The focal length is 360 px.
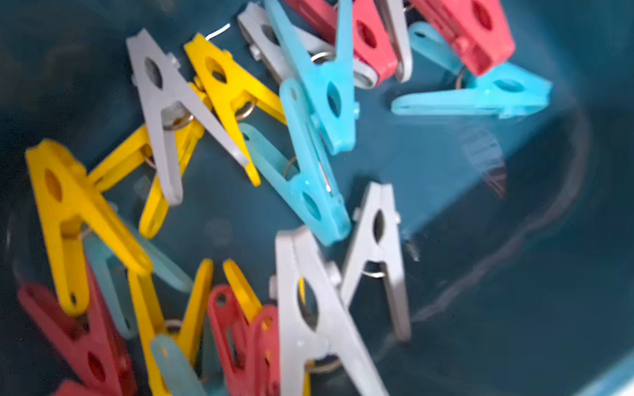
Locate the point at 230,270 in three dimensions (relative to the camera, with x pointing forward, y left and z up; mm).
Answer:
(131, 32, -25)

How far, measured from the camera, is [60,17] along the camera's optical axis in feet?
0.349

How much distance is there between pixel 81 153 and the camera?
13.8 centimetres

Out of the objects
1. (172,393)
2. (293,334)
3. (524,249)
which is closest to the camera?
(293,334)

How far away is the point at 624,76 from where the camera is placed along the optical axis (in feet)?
0.463

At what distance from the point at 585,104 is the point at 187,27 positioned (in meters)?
0.154

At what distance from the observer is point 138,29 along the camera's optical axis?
0.127 meters

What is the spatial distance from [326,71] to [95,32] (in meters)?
0.077

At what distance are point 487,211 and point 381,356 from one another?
0.066 metres

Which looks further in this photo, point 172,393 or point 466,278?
point 466,278

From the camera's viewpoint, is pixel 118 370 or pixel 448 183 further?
pixel 448 183

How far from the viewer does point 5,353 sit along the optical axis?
0.369 feet

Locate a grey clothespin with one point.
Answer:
(305, 323)

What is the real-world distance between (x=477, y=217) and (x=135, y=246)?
129 mm

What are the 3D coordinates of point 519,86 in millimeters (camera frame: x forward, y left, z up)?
(146, -75, 38)

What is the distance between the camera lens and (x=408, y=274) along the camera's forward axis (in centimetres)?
14.2

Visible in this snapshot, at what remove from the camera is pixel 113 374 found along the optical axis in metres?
0.122

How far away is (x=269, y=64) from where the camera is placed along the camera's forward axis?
140mm
